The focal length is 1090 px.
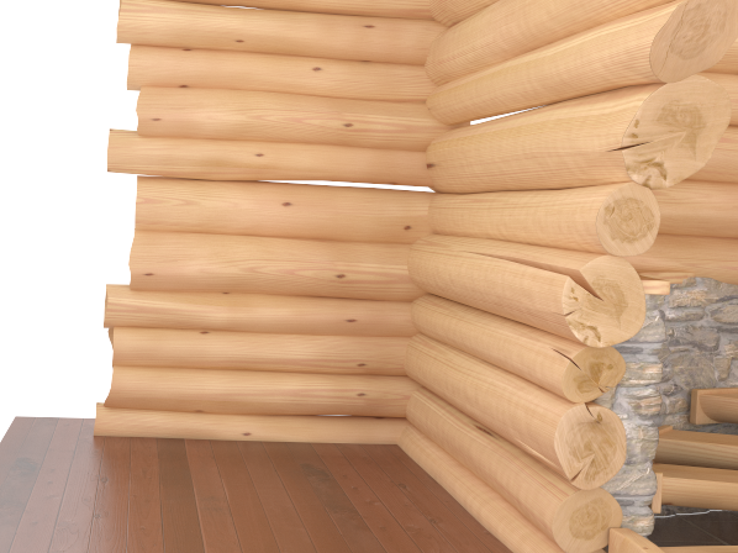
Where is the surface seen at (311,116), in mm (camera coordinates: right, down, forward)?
(-433, -1205, 8206)

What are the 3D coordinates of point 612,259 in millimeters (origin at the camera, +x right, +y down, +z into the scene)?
(1192, -85, 5505)

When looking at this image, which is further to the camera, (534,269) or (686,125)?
(534,269)

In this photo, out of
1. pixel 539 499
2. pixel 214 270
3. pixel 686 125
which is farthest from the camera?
pixel 214 270

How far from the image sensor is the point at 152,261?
8050 mm

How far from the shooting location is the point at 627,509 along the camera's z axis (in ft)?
18.8

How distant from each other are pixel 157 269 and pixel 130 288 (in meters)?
0.26

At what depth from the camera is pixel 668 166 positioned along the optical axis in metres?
5.27

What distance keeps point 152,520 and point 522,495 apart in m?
2.04

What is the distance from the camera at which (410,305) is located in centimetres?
855

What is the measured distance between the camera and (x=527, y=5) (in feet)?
20.4

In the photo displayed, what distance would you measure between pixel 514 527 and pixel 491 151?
2274 millimetres

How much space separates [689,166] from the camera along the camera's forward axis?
17.4 ft

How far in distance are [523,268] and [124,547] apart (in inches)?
101

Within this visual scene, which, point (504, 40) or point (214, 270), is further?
point (214, 270)

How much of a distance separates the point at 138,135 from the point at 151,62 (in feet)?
1.80

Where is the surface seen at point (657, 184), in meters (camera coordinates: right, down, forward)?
(1.36, -0.44, 5.32)

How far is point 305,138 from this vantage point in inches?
327

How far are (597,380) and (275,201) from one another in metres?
3.46

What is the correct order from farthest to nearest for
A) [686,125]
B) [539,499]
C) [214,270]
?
1. [214,270]
2. [539,499]
3. [686,125]

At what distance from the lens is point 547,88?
19.9ft

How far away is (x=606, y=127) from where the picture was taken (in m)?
5.35

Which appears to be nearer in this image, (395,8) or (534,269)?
(534,269)
